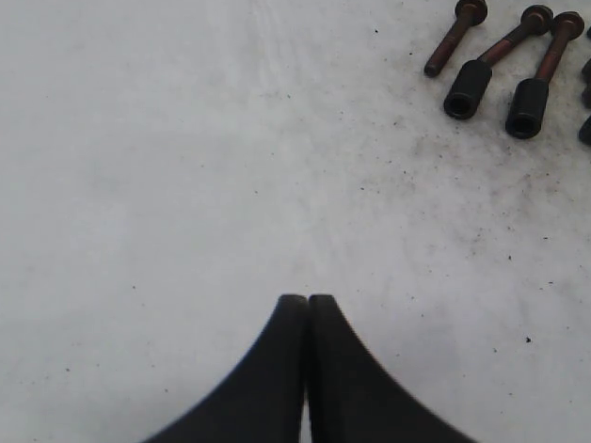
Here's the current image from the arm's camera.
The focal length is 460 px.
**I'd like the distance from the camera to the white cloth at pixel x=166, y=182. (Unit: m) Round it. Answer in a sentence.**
Along the camera's viewing axis, the white cloth at pixel x=166, y=182 is 0.20 m out.

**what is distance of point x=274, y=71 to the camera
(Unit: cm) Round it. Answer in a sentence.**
The z-distance from the camera to point x=274, y=71 is 25 cm.

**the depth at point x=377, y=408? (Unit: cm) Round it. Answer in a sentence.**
The camera sees point x=377, y=408 at a depth of 7 cm.

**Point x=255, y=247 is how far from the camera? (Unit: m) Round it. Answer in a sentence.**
Along the camera's viewing axis, point x=255, y=247 is 0.20 m out.

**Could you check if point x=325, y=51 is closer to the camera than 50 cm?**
yes

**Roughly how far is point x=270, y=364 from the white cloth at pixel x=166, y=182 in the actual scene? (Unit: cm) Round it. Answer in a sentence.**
The distance from point x=270, y=364 to the white cloth at pixel x=166, y=182 is 14 cm.

